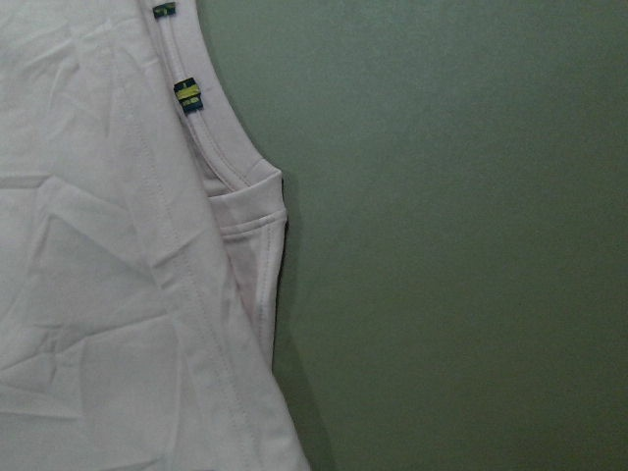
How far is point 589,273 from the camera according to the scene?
204mm

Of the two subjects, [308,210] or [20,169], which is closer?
[308,210]

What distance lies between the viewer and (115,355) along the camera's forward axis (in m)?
0.232

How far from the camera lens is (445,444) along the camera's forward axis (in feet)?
0.682

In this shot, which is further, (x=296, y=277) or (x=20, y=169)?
(x=20, y=169)

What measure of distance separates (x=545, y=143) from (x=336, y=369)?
14.4cm

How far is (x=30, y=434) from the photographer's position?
23.7 centimetres

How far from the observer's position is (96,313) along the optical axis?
0.235 m

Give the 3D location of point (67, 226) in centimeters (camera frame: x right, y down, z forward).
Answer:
(-13.2, -0.4, 24.1)

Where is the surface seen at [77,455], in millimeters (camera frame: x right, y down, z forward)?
(-123, 114, 233)

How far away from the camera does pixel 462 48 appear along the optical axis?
0.219 m

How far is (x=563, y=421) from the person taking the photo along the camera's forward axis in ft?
0.660

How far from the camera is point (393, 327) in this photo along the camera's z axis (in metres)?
0.215

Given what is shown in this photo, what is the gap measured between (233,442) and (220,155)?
14.2 centimetres

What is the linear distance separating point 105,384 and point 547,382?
214mm

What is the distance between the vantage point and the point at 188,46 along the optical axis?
0.785 feet

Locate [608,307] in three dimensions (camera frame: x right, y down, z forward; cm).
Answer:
(13.1, 3.3, 20.1)

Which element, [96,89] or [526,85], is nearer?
[526,85]

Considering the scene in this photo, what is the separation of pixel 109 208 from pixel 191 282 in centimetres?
6.0
